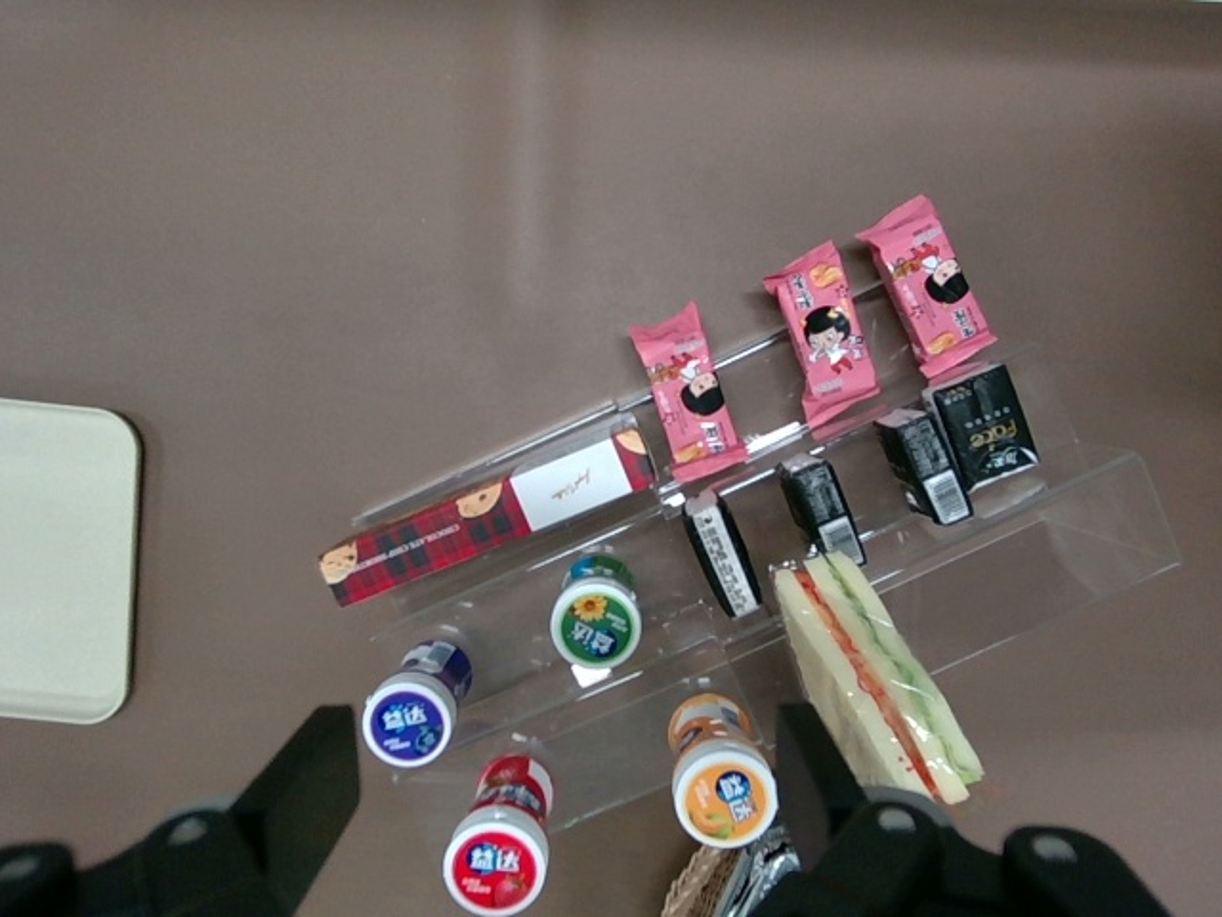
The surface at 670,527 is 0.04 meters above the table.
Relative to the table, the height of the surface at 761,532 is 0.04 meters.
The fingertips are 0.45 meters off the table.
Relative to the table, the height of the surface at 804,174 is 0.00 meters.
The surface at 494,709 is 0.07 meters above the table.
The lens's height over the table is 0.60 meters.
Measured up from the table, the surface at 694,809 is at 0.23 meters.
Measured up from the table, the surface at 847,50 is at 0.00 meters.
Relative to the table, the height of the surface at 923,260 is 0.06 meters.
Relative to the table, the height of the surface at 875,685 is 0.21 meters.
